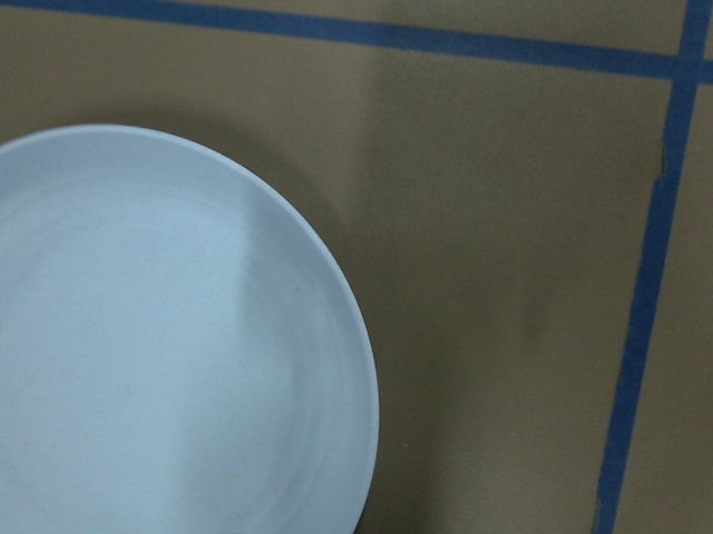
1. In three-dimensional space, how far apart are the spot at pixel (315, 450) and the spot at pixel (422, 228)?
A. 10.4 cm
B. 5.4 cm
A
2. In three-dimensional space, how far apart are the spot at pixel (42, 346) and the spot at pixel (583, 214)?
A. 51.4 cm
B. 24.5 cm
B
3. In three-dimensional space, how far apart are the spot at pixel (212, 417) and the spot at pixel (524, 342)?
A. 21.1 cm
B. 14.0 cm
B
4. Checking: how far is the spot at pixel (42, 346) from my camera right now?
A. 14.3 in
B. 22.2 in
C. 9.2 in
C
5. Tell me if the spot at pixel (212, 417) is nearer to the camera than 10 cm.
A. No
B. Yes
A
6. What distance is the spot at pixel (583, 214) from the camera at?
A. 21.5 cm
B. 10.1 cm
A
